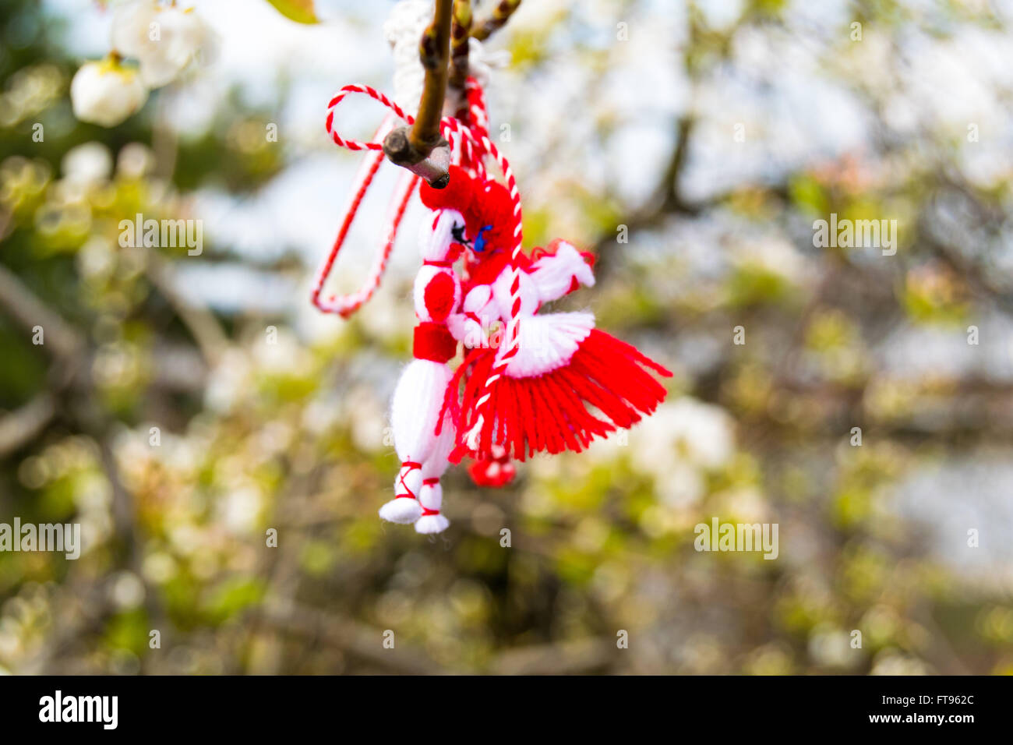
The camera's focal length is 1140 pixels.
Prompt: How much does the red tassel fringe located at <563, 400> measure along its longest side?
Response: 3.8 cm

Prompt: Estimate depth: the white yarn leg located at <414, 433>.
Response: 18.8 cm

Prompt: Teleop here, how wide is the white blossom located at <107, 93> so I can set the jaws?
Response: 1.6 cm

